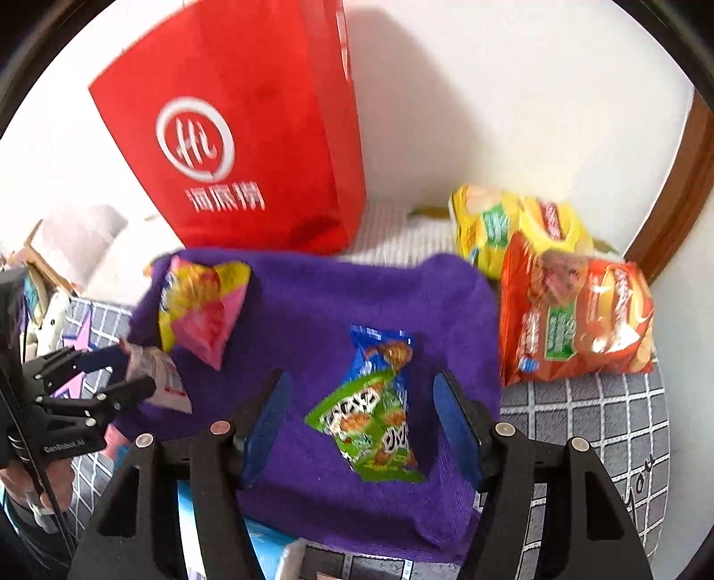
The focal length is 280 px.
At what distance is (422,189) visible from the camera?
31.6cm

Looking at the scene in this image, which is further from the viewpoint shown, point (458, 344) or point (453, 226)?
point (453, 226)

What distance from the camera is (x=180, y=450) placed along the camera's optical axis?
0.201 feet

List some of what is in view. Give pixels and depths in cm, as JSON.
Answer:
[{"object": "blue snack packet", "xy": [384, 352], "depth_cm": 20.3}, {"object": "purple towel", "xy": [312, 304], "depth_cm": 24.0}, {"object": "green snack packet", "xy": [371, 428], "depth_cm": 14.6}]

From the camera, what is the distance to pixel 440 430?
0.17m

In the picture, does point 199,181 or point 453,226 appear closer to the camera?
point 199,181

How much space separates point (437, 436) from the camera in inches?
6.85

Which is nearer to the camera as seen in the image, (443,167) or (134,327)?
(134,327)

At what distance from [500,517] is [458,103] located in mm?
317

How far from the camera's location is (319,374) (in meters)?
0.21

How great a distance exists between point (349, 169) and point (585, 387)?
0.975 ft

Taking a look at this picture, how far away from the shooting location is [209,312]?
213 millimetres

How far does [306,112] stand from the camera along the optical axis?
14.5cm

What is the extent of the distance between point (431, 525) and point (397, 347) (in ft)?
0.44

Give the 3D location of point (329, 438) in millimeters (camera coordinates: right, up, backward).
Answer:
(-24, -99, -181)

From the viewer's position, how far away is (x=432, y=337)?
209mm

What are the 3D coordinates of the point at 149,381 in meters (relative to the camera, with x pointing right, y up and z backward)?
(-0.158, -0.058, -0.151)

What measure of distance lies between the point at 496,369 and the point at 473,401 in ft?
0.32
